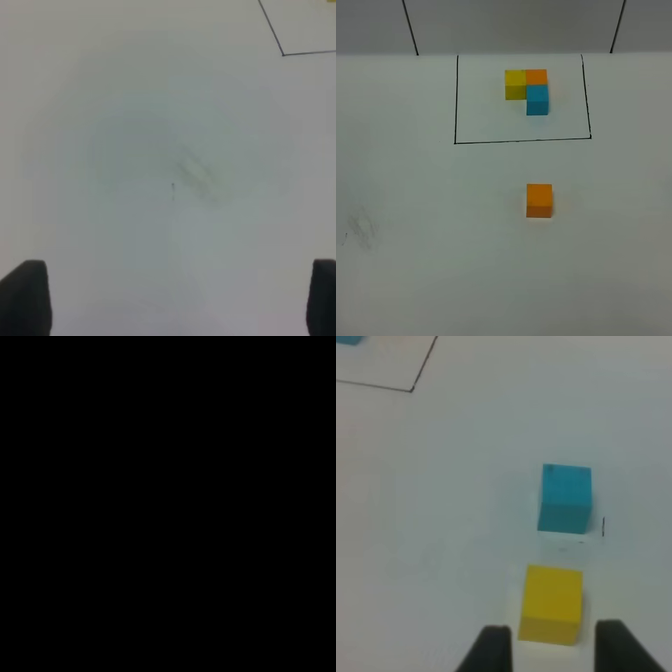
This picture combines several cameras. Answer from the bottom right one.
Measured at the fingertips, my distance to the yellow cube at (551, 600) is 23.9 cm.
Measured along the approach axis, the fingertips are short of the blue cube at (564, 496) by 28.7 cm.
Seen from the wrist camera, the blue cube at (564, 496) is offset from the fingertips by 2.6 cm to the right.
